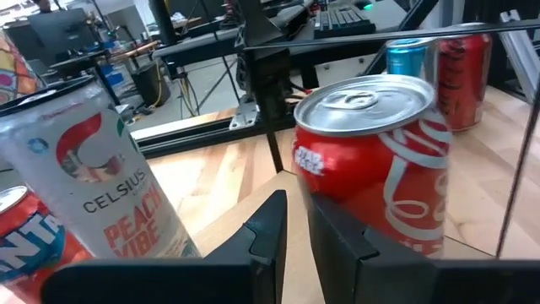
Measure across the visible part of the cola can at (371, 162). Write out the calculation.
Real span: about 5.7 cm
Edge pixels: (293, 156), (447, 168)
Apparent span = sqrt((447 - 293)^2 + (168 - 156)^2) = 154 px
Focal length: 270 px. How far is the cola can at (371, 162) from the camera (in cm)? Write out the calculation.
Depth = focal length * real span / apparent span = 270 * 5.7 / 154 = 10.0 cm
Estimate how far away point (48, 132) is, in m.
0.126
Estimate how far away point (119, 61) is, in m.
3.975
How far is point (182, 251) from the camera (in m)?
0.193
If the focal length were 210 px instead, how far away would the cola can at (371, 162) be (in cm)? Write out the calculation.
Depth = focal length * real span / apparent span = 210 * 5.7 / 154 = 7.8 cm
